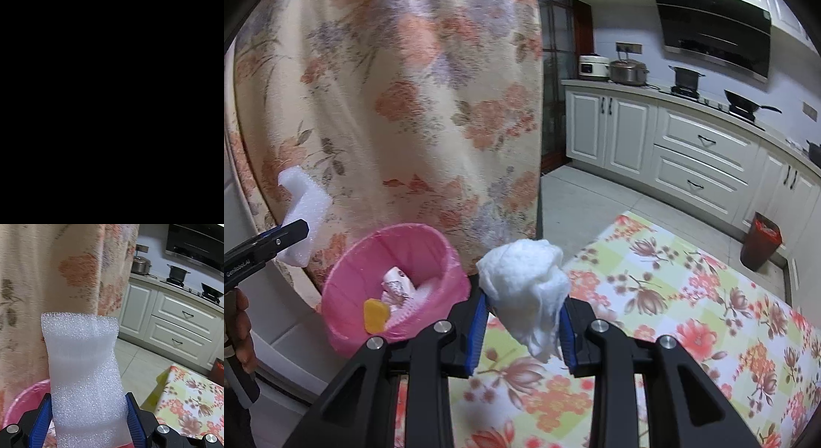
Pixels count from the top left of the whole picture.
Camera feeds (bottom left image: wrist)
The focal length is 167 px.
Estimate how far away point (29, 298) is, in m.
0.240
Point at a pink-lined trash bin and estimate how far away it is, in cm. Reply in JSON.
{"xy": [25, 402], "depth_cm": 28.6}
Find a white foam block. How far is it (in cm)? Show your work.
Pixel: (87, 383)
Endpoints: (50, 386), (120, 377)
Apparent size = √((120 - 50)² + (386 - 377)²) = 71 px
Actual size ≈ 5.1 cm
Depth = focal length × actual size / apparent size = 167 × 5.1 / 71 = 12.0 cm
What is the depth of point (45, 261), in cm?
22.9
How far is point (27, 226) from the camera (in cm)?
16.5
